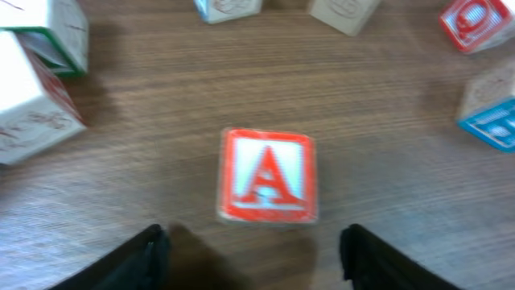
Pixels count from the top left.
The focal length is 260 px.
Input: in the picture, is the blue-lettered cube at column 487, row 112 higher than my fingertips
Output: Yes.
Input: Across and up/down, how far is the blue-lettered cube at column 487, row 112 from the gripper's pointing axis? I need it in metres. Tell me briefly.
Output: Shift 0.112 metres right and 0.032 metres up.
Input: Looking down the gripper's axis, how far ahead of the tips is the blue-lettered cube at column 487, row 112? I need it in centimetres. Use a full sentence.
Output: The axial distance from the jaws to the blue-lettered cube at column 487, row 112 is 4.9 centimetres.
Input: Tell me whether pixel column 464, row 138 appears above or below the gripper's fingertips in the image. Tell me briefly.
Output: Pixel column 464, row 138 appears above the gripper's fingertips in the image.
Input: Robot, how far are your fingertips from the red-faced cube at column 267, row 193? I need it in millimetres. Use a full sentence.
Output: From the fingertips, the distance to the red-faced cube at column 267, row 193 comes to 22 millimetres.
